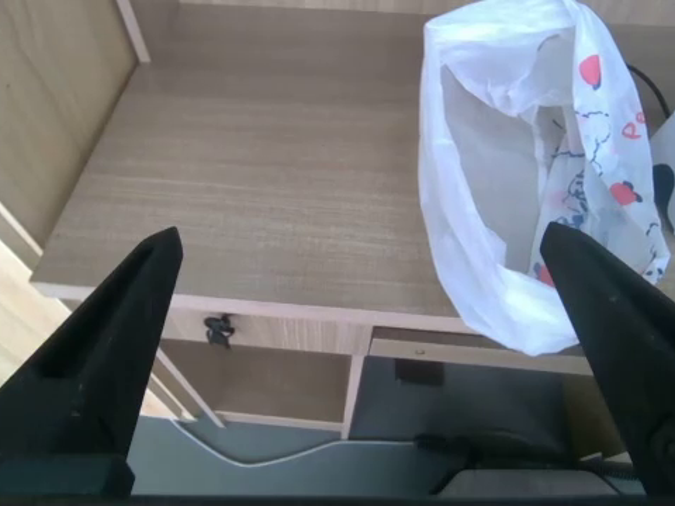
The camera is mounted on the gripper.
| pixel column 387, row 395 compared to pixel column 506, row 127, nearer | Pixel column 506, row 127 |
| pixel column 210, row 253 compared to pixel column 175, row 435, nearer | Pixel column 210, row 253 |
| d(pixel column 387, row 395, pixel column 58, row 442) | 103.1 centimeters |
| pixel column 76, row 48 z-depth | 46.1 centimeters |
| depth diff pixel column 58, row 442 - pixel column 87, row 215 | -37.1 centimeters |
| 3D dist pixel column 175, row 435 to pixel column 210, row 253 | 72.3 centimeters |
